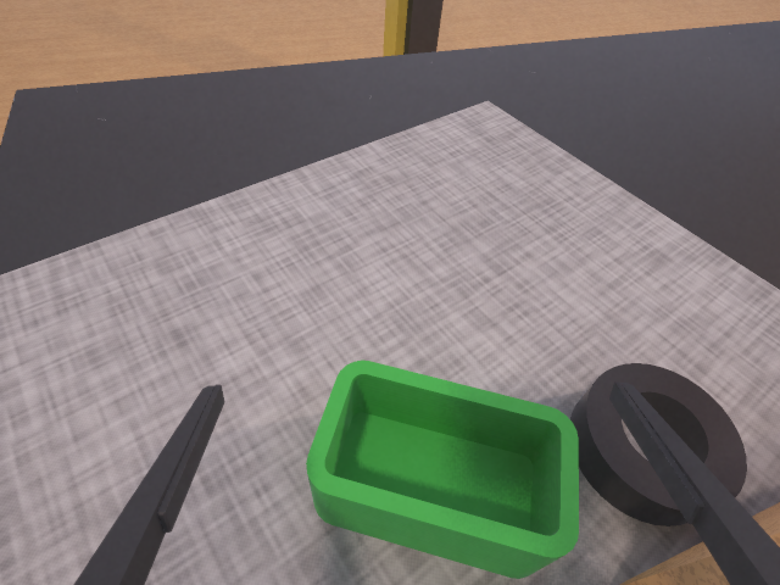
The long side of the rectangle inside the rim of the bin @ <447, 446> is 7.3 cm.
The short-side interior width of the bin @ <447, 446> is 3.6 cm.
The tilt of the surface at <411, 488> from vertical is 90 deg.
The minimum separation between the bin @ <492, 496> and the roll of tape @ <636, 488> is 1.5 cm.
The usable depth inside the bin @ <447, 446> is 3.1 cm.
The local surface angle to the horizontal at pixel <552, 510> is 90 deg.
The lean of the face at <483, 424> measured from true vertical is 0 deg.
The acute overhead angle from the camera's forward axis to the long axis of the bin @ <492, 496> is 80 deg.
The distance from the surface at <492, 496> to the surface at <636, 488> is 5.0 cm.
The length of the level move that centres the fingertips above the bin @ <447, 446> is 1.5 cm.
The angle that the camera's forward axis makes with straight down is 39 deg.
